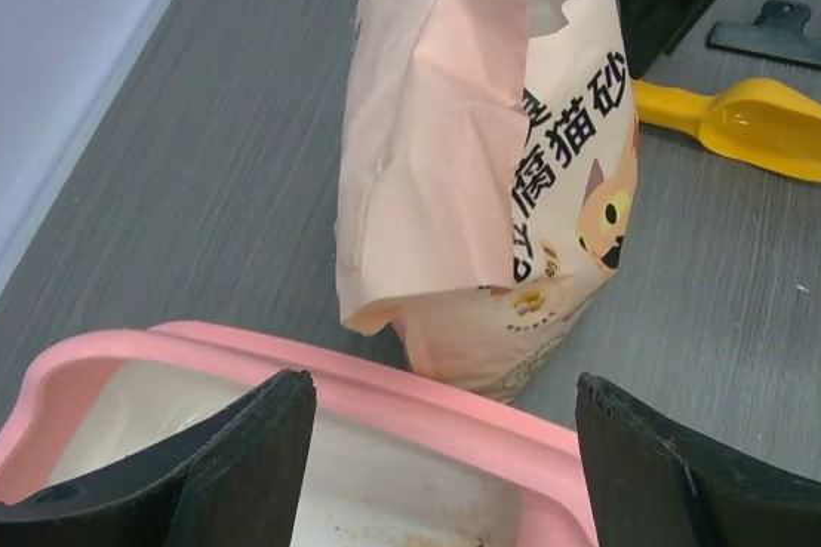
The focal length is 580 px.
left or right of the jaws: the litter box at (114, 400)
left
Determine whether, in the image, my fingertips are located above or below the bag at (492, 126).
below
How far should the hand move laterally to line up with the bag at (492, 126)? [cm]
1.5 centimetres to the right
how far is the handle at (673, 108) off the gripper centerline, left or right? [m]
0.166 metres to the right
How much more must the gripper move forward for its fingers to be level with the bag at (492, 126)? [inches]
2.8 inches
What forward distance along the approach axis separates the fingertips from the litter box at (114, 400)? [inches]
4.5 inches
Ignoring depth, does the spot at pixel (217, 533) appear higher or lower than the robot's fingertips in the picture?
lower
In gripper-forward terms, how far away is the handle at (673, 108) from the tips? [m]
0.307 metres
